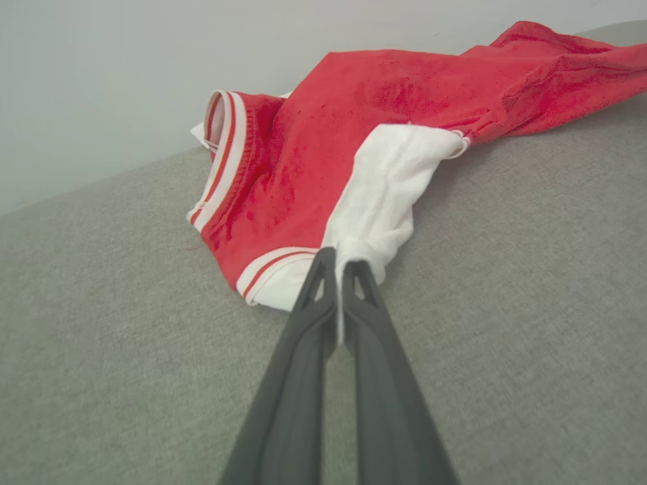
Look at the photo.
Distance (point (x=306, y=335), point (x=515, y=174)) (mm) ... 218
sensor-to-point (x=576, y=381) distance (mm) ... 137
more distant of point (x=230, y=228) / point (x=306, y=335) ... point (x=230, y=228)
